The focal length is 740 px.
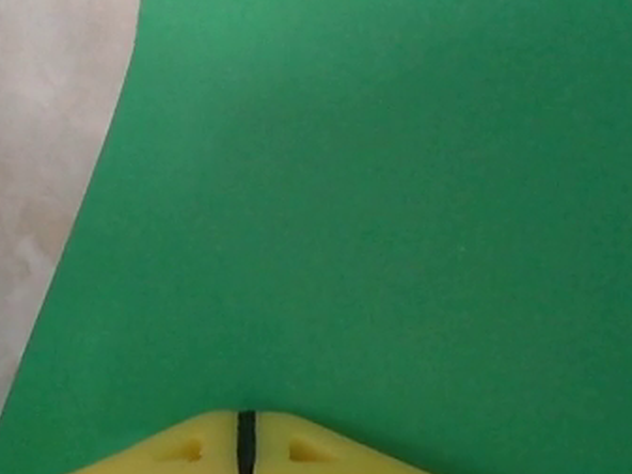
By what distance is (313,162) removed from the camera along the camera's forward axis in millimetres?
79

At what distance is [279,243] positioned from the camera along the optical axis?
0.279 ft

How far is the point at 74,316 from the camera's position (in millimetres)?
108

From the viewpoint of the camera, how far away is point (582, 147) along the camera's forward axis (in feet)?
0.21

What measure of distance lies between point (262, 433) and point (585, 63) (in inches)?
2.03

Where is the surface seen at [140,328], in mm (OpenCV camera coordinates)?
(-24, 12, 101)

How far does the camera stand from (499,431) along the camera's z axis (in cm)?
7.8

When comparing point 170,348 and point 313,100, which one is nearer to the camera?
point 313,100

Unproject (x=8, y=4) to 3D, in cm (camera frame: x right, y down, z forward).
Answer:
(-4.4, -3.4, 10.1)

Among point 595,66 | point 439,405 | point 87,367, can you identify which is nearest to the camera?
point 595,66

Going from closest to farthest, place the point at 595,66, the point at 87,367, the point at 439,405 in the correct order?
the point at 595,66 < the point at 439,405 < the point at 87,367

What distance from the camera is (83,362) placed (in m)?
0.11

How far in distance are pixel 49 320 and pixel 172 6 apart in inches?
2.12

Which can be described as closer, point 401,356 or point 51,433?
point 401,356

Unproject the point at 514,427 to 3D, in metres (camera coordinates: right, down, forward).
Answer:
(0.019, 0.019, 0.077)

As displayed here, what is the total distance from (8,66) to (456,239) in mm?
72

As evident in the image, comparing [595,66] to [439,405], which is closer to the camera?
[595,66]

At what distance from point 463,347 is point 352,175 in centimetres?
2.0

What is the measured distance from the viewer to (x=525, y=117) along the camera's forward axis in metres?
0.07

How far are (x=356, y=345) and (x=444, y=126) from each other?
27mm

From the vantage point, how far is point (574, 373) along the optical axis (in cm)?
7.2

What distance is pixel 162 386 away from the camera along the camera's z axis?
10.2cm

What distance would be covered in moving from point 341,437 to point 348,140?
0.108 feet
